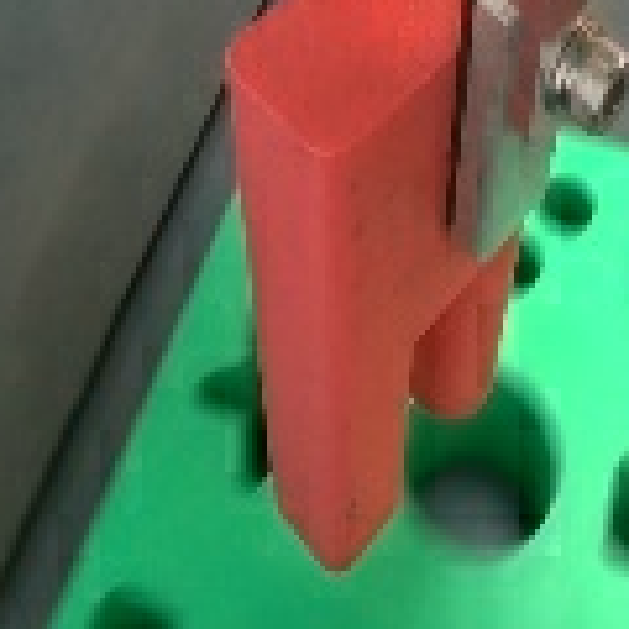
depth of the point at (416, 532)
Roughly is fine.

0.26 m

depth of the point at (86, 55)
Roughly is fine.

0.37 m

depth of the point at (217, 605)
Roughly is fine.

0.25 m

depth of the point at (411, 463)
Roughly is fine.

0.30 m

